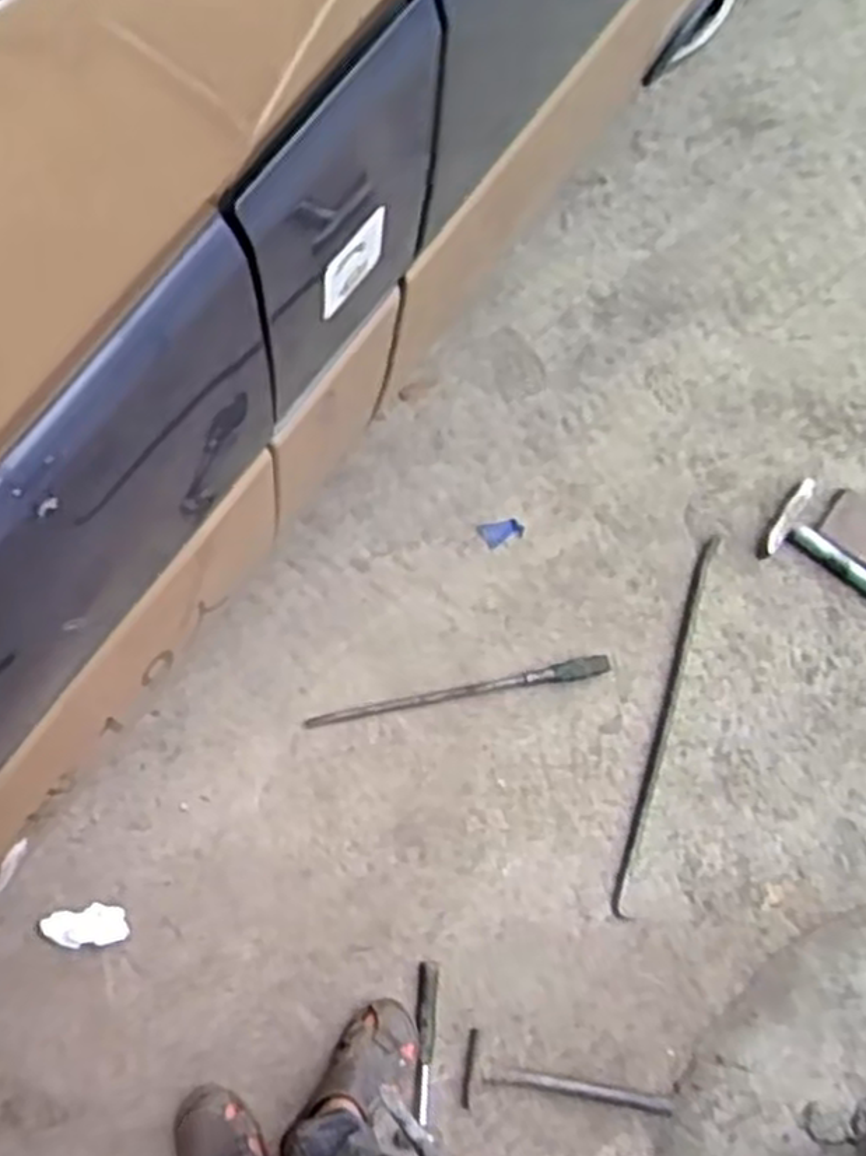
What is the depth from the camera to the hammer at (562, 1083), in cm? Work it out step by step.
Opposite edges: (460, 1091), (671, 1100)
Actual size across the view ≈ 28.2 cm
Size in the image = √((671 − 460)² + (1100 − 1091)²) = 211 px
Focal length ≈ 1030 px
Depth = focal length × actual size / size in the image = 1030 × 28.2 / 211 = 137.7 cm
